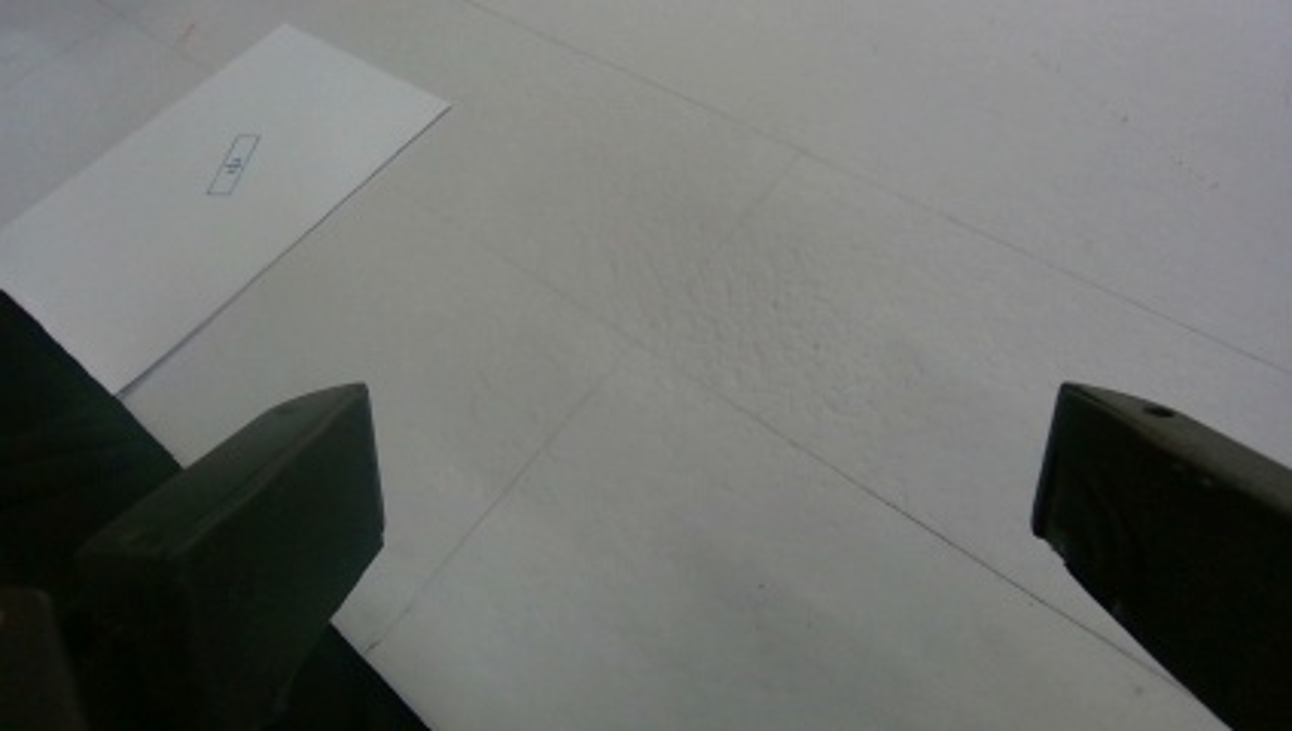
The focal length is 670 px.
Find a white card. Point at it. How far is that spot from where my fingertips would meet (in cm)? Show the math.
Where the fingertips would meet: pixel (697, 403), depth ≈ 11.2 cm
White card: pixel (196, 196), depth ≈ 24.1 cm
Ahead = object depth - fingertip depth = 24.1 - 11.2 = 12.9 cm
Right of the fingertips ≈ -17.3 cm
Down from the fingertips ≈ -6.8 cm
Straight-line distance = sqrt(ahead^2 + right^2 + down^2) = sqrt(12.9^2 + (-17.3)^2 + (-6.8)^2) = 22.6 cm
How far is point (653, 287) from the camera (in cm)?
20.5
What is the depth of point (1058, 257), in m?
0.198
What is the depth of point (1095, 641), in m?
0.149
